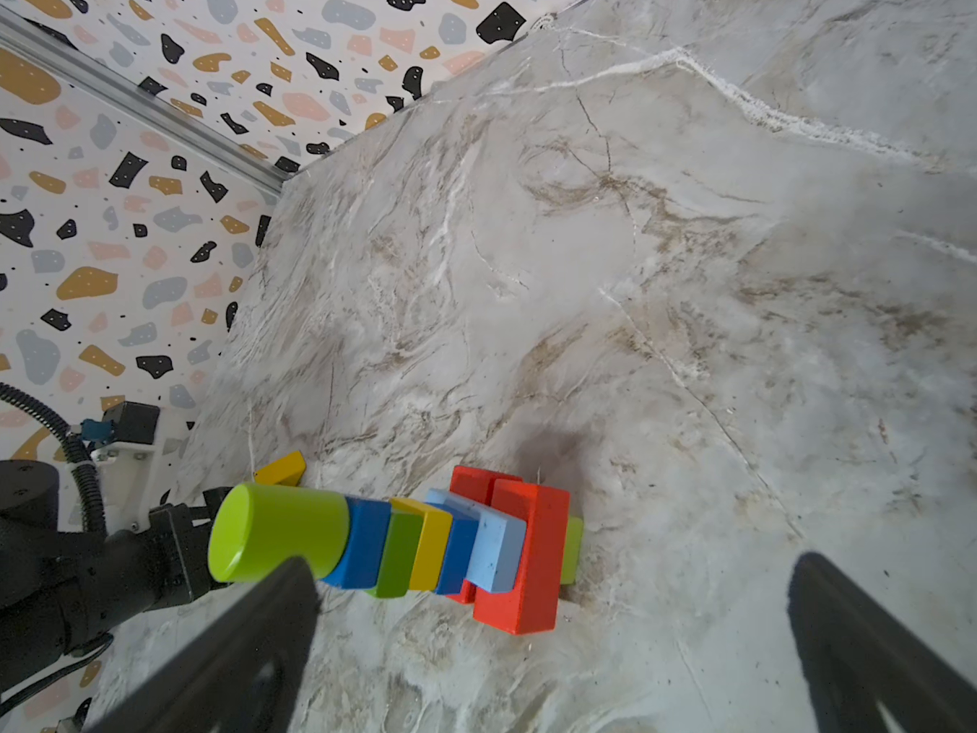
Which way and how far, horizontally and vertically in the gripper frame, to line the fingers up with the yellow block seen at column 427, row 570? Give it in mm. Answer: 53 to the left; 102 down
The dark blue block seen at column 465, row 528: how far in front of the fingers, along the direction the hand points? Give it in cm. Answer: 9.5
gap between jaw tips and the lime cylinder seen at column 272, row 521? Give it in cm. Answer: 12.2
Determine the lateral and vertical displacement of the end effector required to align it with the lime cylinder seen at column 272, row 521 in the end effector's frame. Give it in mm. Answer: 95 to the left; 51 down
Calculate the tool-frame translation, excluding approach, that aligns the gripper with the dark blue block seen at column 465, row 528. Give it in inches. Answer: 1.5 to the left; 3.9 down
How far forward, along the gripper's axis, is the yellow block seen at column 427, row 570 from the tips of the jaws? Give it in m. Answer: 0.077
